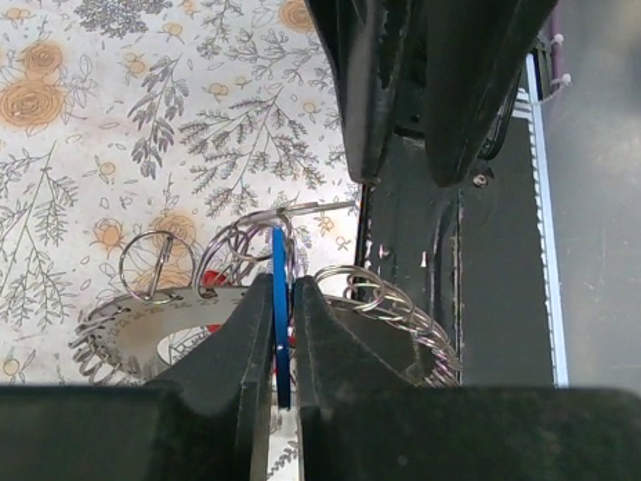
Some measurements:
Depth reading at the spot at (58, 208)?
Answer:
0.324 meters
Checking: how far is the spot at (590, 42) from my camera right now?
Answer:
0.475 meters
What is the depth value of the spot at (594, 311)?
Answer:
0.354 meters
Between the spot at (579, 415) and the spot at (600, 366), what's the distance?
Answer:
0.346 meters
Distance between the spot at (590, 42) and the spot at (594, 311) please
Answer:
0.259 meters
